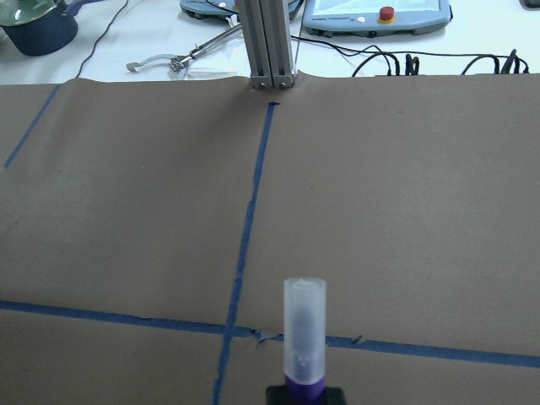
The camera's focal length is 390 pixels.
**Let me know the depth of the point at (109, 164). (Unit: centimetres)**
Close to 56.5 centimetres.

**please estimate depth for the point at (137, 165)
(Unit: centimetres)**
I'd say 55.5 centimetres.

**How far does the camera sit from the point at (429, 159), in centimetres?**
About 49.3 centimetres.

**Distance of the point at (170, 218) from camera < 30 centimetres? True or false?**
False

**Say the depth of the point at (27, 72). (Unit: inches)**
About 36.4 inches.

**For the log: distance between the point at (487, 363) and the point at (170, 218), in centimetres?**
Best guess: 37.4 centimetres.

